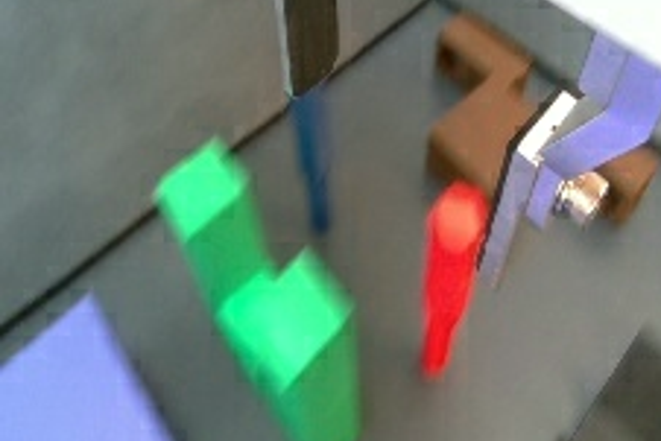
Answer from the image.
The red peg at pixel (457, 223) sits 19.4 cm from the camera.
From the image, the width of the green block at pixel (209, 205) is estimated at 3.6 cm.
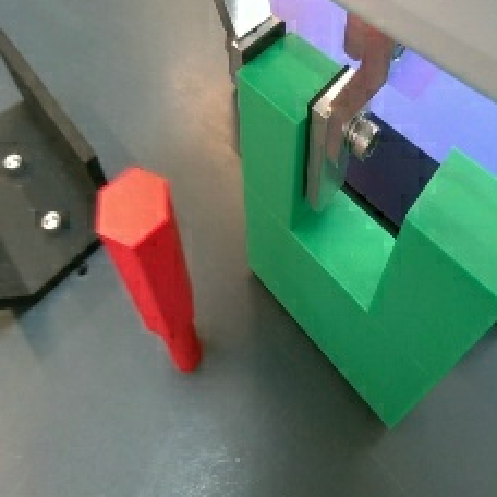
The red peg at pixel (136, 223) sits 9.8 cm from the camera.
From the image, the width of the red peg at pixel (136, 223) is estimated at 2.0 cm.
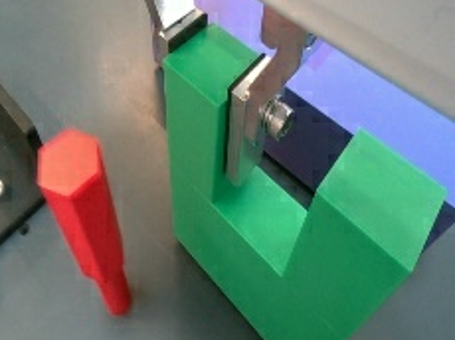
The green block at pixel (305, 279) sits 12.5 cm from the camera.
